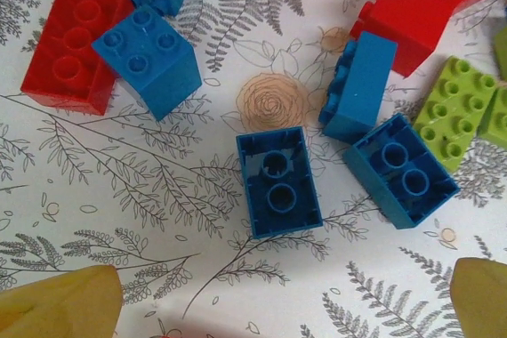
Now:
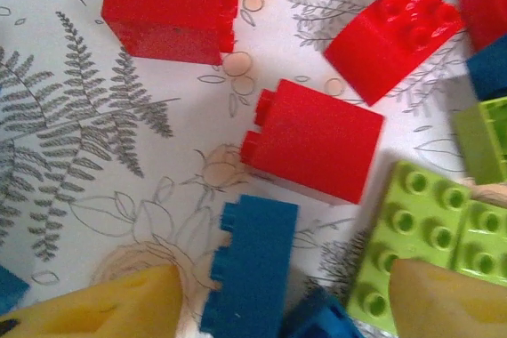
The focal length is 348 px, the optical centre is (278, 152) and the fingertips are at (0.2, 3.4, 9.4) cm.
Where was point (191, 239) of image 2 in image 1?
[309, 78]
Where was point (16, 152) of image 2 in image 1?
[203, 5]
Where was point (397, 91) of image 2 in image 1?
[455, 18]
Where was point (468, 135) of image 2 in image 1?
[503, 46]
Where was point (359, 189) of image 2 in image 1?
[434, 43]
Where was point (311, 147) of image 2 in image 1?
[406, 14]
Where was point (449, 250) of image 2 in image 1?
[483, 111]
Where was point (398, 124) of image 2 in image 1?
[454, 38]
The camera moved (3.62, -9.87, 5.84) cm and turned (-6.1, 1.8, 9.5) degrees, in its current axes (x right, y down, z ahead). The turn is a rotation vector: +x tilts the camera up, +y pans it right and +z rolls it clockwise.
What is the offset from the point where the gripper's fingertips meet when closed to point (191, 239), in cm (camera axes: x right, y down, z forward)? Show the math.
In image 1: (309, 78)
Lens distortion: small
Corrected for the turn = (309, 78) rotated by (6.1, -1.8, -9.5) degrees = (283, 35)
Parallax in y = 35 - 239 = -204 px
Pixels from centre = 35 - 152 = -117 px
Depth = (focal length * move down - pixels from centre * move ahead) / parallax = (348 * (-9.87) - (-117) * 5.84) / (-204) = (-3434.76 - (-683.28)) / (-204) = -2751.48 / (-204) = 13.5 cm
Right of the camera = (x - centre x) * depth / focal length = (191 - 278) * 13.5 / 348 = -3.4 cm
Down from the camera = (y - centre y) * depth / focal length = (239 - 152) * 13.5 / 348 = 3.4 cm
Offset = (right, down, depth) - fingertips = (-3.4, 3.4, 13.5) - (0.2, 3.4, 9.4) = (-3.6, 0.0, 4.1) cm
Would the fingertips close on that exact spot? no
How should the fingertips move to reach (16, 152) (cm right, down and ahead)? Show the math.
In image 1: (203, 5)
Lens distortion: small
Corrected for the turn = (203, 5) rotated by (6.1, -1.8, -9.5) degrees = (159, -26)
Parallax in y = -26 - 152 = -178 px
Pixels from centre = -26 - 152 = -178 px
Depth = (focal length * move down - pixels from centre * move ahead) / parallax = (348 * (-9.87) - (-178) * 5.84) / (-178) = (-3434.76 - (-1039.52)) / (-178) = -2395.24 / (-178) = 13.5 cm
Right of the camera: about -10.4 cm
Down from the camera: about 0.0 cm
Offset = (right, down, depth) - fingertips = (-10.4, 0.0, 13.5) - (0.2, 3.4, 9.4) = (-10.6, -3.4, 4.1) cm
Would the fingertips close on that exact spot? no
